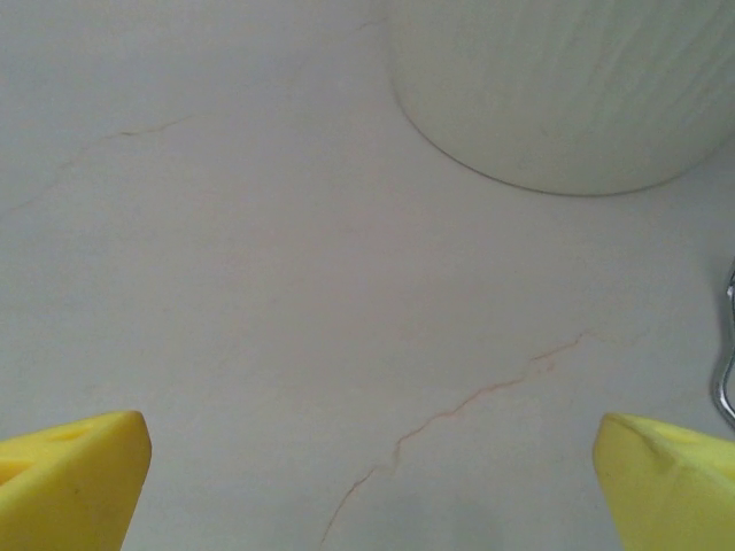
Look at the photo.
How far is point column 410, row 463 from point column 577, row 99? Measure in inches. 6.6 in.
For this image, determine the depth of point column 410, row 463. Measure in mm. 189 mm.
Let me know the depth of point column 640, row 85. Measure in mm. 175 mm.
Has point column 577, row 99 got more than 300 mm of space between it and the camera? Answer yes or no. No.
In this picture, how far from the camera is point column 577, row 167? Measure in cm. 22.3 cm.
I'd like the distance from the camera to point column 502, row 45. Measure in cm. 18.0 cm.
